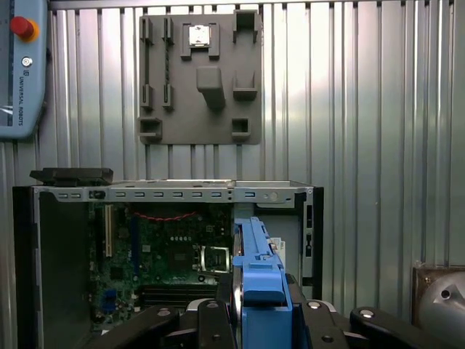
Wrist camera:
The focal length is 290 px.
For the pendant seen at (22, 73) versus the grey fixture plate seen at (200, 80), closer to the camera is the grey fixture plate.
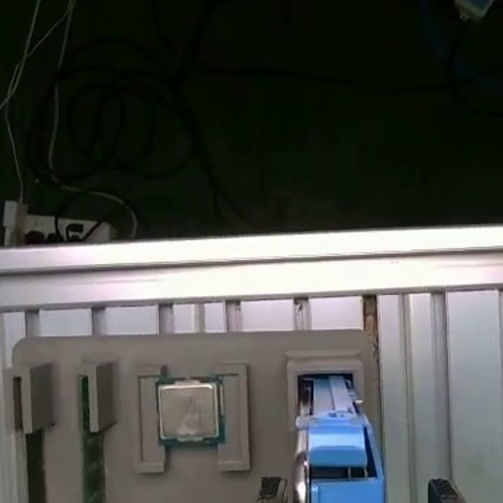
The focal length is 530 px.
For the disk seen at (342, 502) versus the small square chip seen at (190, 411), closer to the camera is the disk.
